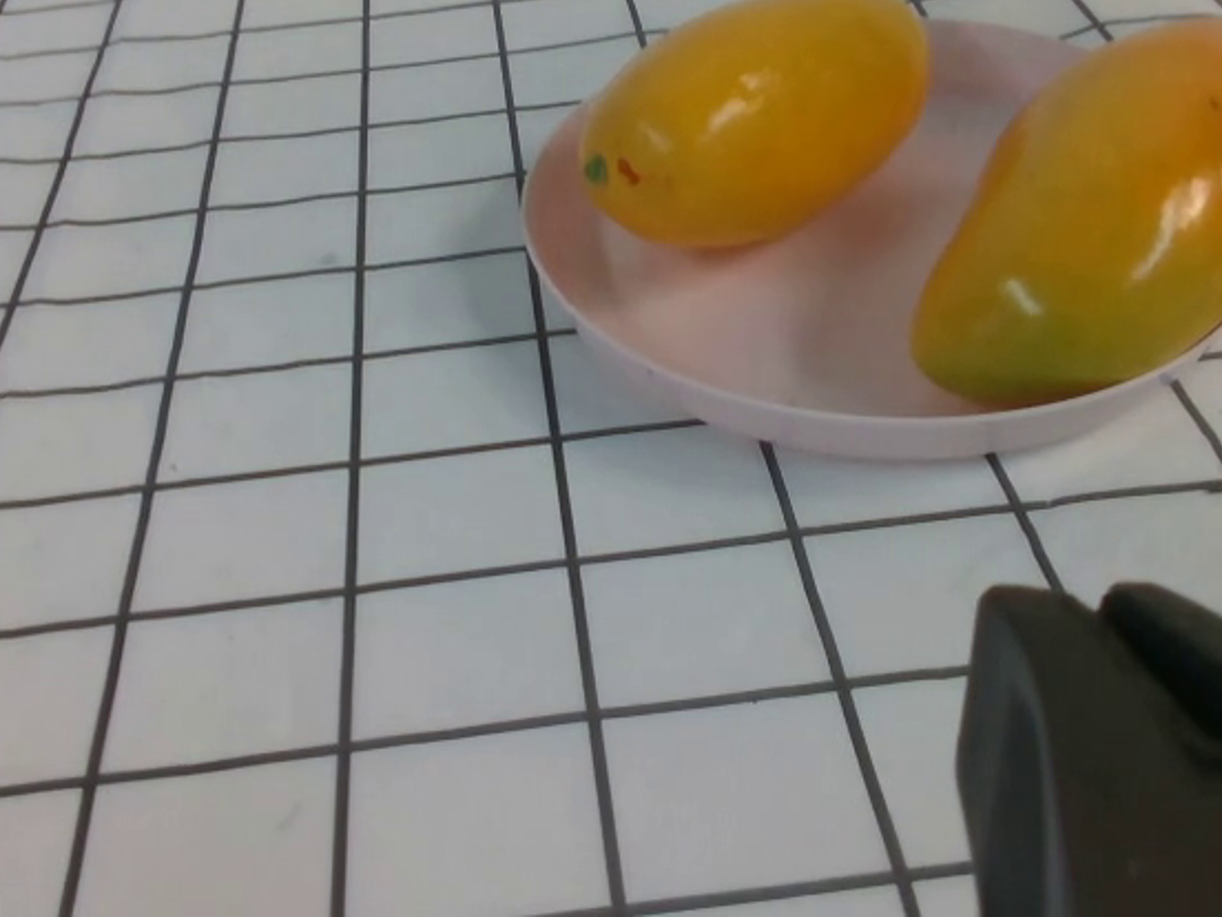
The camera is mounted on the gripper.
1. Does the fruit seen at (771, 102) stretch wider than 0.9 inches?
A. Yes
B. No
A. Yes
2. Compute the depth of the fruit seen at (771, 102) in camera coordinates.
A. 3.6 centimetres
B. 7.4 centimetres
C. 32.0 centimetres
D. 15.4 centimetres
C. 32.0 centimetres
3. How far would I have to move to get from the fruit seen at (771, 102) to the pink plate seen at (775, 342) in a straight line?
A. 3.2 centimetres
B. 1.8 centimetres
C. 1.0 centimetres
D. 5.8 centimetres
D. 5.8 centimetres
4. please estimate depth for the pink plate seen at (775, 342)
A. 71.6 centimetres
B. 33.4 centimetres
B. 33.4 centimetres
